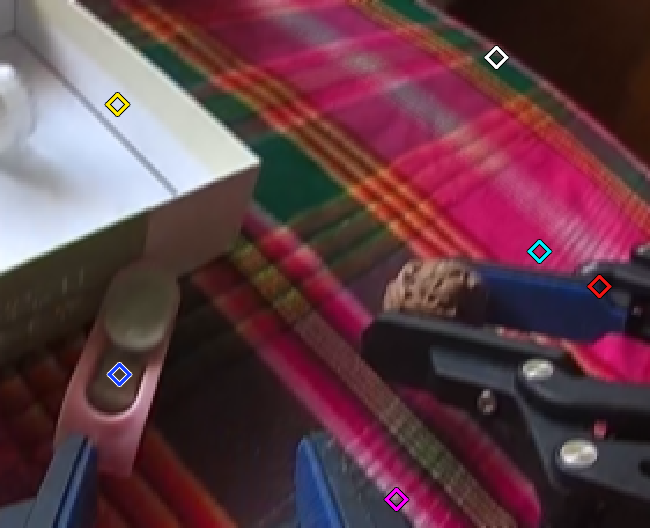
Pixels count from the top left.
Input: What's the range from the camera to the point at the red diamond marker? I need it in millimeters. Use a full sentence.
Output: Measured from the camera, the point at the red diamond marker is 157 millimeters away.
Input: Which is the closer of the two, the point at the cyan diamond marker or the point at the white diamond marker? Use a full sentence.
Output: In the comparison between the point at the cyan diamond marker and the point at the white diamond marker, the closer to the camera is the point at the cyan diamond marker.
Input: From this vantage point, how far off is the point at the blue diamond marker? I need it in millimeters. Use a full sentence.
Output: From the look of it, the point at the blue diamond marker is 123 millimeters from the camera.
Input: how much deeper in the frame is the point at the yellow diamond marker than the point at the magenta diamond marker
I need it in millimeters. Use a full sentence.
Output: The point at the yellow diamond marker is more remote from the camera than the point at the magenta diamond marker by 43 millimeters.
